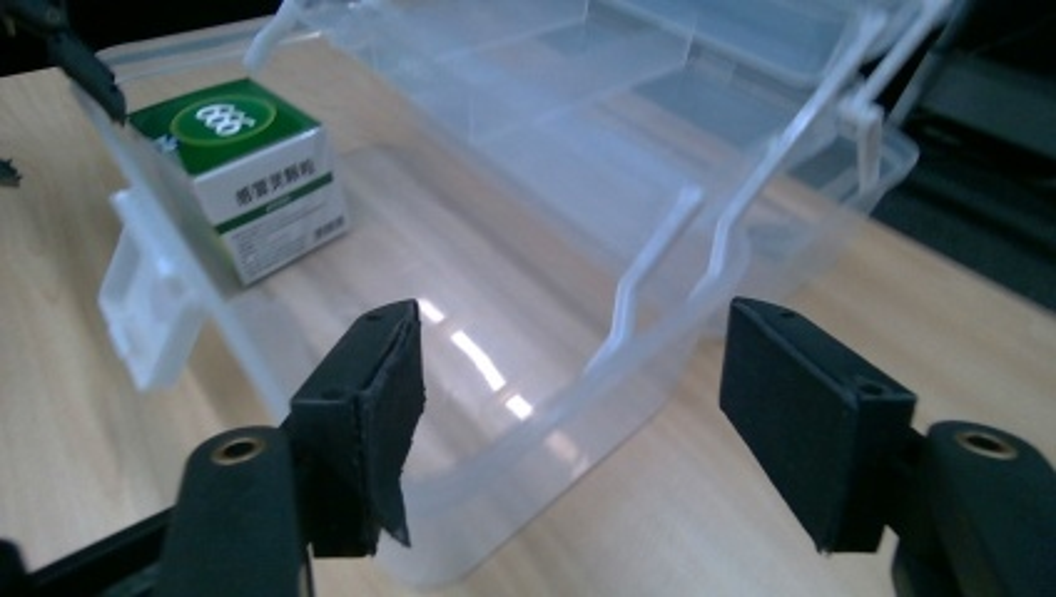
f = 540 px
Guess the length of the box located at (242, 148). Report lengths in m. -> About 0.110 m
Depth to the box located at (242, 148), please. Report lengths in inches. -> About 11.3 in
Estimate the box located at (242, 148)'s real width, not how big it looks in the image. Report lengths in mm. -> About 76 mm
